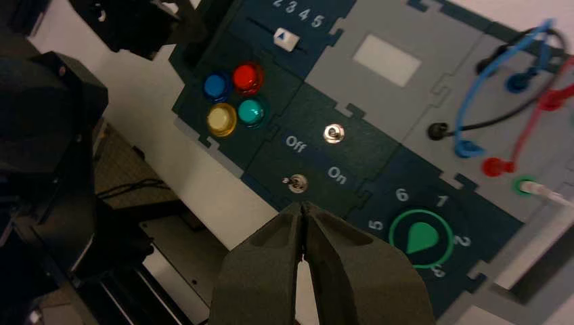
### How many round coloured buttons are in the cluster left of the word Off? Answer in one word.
Four

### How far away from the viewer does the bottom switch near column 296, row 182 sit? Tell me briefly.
25.7 cm from the camera.

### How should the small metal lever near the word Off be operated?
Flick it gently, without forcing it

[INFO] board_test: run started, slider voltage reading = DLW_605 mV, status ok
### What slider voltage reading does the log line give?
DLW_605 mV

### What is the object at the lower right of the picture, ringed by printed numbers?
A green rotary dial

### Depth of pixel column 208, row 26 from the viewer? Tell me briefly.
29.4 cm, roughly.

